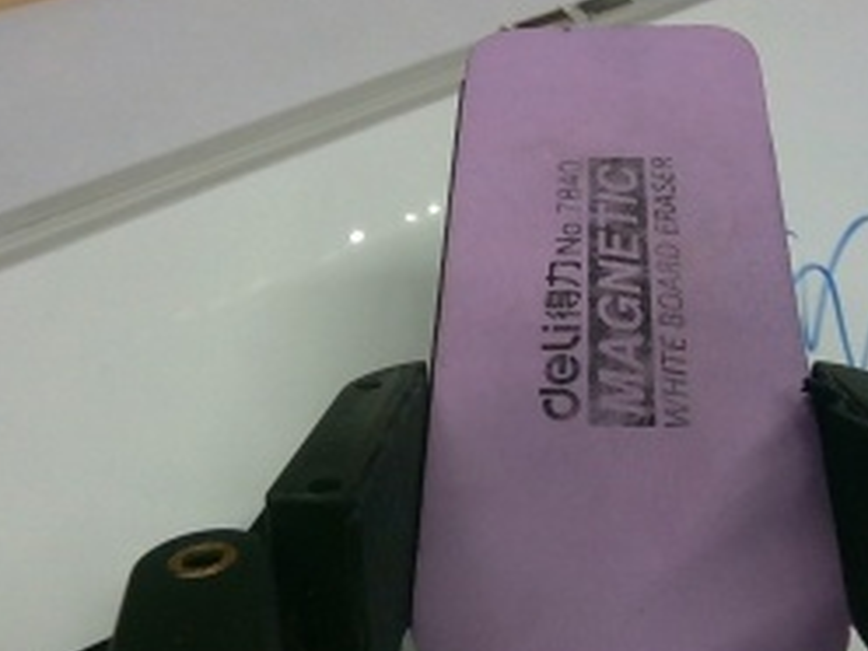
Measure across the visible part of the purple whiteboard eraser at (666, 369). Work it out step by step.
Physical size: about 4.6 cm
Edges: (435, 369), (806, 369)
Apparent size = 806 - 435 = 371 px
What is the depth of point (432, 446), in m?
0.092
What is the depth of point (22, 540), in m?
0.144
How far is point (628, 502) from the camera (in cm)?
8.8
